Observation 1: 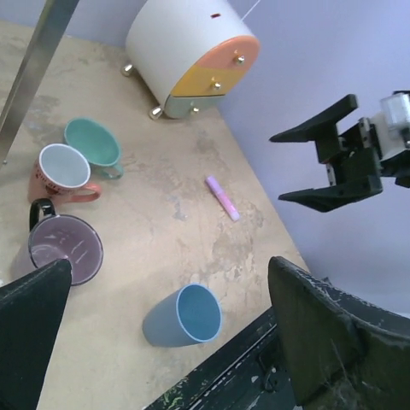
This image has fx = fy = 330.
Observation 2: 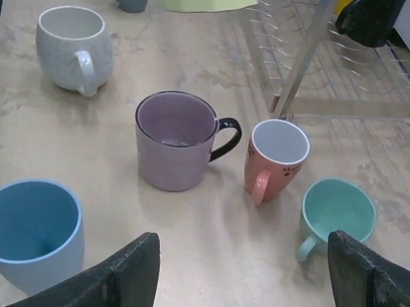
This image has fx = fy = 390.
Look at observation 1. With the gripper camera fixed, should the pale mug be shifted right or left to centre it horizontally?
Right.
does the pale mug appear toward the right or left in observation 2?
Left.
